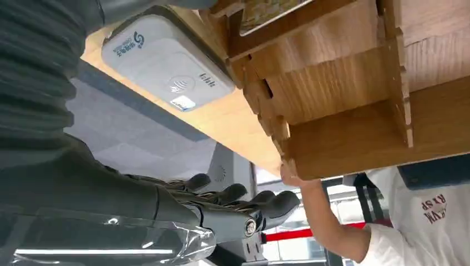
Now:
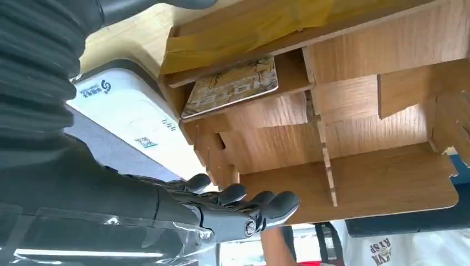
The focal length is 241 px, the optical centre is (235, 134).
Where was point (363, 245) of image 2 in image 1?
[413, 203]
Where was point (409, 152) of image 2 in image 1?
out of view
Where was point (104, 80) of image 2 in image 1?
[136, 32]
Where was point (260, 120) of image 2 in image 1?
[315, 53]
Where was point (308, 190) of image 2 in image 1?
[373, 134]
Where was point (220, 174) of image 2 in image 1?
[272, 125]
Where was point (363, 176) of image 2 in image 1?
[443, 110]
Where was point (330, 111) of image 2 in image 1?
[405, 29]
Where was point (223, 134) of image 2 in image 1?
[270, 79]
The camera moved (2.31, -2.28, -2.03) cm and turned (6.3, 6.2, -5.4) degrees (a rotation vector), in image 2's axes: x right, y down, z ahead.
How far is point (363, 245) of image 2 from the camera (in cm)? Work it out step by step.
Same point in image 1: (413, 203)
Lens distortion: small
Corrected for the turn = (413, 203) rotated by (-6.3, -6.2, 5.4) degrees = (374, 242)
Parallax in x = 374 - 363 = 11 px
Pixels from centre = 374 - 235 = 139 px
Depth = (focal length × move right - pixels from centre × move ahead) / parallax = (241 × 2.31 - 139 × (-2.03)) / 11 = (556.71 - (-282.17)) / 11 = 838.88 / 11 = 76.3 cm
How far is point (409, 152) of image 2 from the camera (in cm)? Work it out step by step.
Same point in image 1: out of view, so can't triangulate
Depth ≈ 22.1 cm
